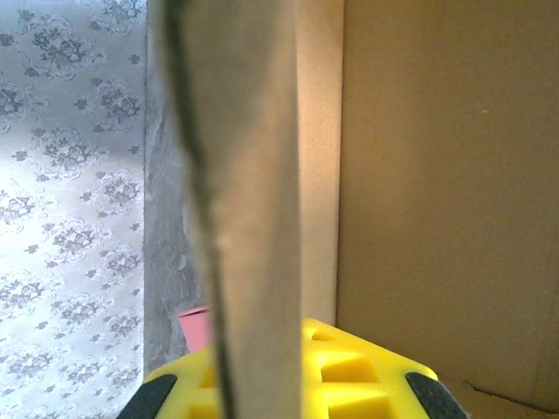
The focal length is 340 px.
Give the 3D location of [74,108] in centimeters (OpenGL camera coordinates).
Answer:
(-24.4, 11.9, -39.7)

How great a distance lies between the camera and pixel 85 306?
19.41 inches

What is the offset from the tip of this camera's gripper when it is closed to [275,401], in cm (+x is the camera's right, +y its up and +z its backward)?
(-0.3, 0.3, 3.7)

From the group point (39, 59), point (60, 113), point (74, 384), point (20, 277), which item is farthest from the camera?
point (74, 384)

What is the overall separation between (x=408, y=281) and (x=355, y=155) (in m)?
0.099

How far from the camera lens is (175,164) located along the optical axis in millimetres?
433

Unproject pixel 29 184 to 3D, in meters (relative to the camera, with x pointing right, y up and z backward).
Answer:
(-0.292, 0.029, -0.389)

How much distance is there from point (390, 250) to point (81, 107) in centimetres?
38.3

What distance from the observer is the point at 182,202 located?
43.6 cm

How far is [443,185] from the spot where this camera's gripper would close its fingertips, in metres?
0.168

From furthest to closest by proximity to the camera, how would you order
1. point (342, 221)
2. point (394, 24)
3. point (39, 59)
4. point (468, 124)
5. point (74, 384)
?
point (74, 384) > point (39, 59) > point (342, 221) > point (394, 24) > point (468, 124)

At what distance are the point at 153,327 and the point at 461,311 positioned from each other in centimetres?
49.3

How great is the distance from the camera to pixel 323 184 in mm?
258

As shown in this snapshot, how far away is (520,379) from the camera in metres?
0.207

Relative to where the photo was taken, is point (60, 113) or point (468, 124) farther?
point (60, 113)

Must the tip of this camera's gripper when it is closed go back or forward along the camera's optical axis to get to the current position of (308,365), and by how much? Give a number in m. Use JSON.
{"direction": "back", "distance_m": 0.026}

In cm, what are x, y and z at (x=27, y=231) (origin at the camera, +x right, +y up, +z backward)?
(-30.5, -2.6, -40.4)

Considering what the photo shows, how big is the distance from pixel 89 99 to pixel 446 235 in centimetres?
41.2

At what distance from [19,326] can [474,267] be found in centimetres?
52.2

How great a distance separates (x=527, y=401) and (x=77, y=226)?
49.1cm

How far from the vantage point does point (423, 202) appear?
0.748ft

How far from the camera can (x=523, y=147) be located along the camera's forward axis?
187 mm

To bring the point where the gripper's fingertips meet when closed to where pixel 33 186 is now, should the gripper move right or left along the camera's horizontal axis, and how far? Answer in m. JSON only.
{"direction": "left", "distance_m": 0.292}

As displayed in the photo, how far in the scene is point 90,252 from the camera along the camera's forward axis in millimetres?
470

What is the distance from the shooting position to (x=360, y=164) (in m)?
0.254

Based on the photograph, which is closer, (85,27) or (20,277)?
(85,27)

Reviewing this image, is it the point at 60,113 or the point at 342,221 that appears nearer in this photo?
the point at 342,221
